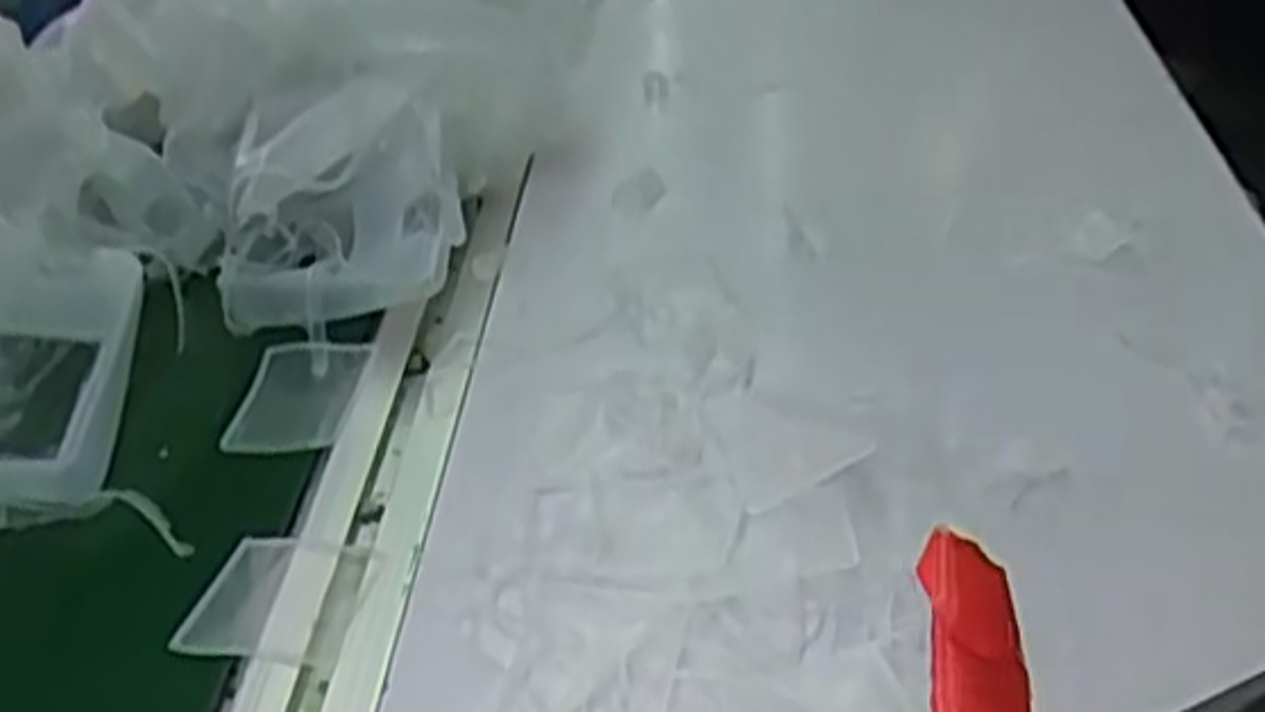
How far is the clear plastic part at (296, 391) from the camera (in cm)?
45.6
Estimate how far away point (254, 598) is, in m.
0.375
